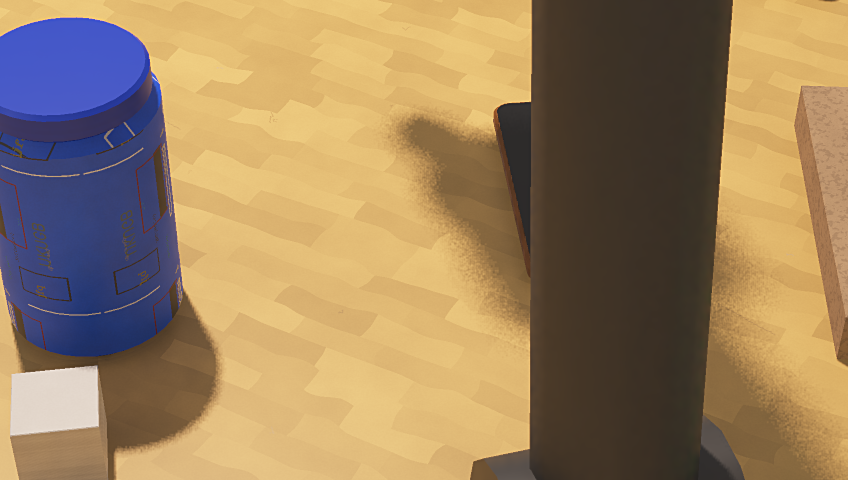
From where the picture was taken, the block at (x=59, y=425) is about 778 mm away.
From where the picture was taken, the jar at (x=84, y=189) is about 790 mm away.
From where the picture was taken, point (x=259, y=320) is about 885 mm away.
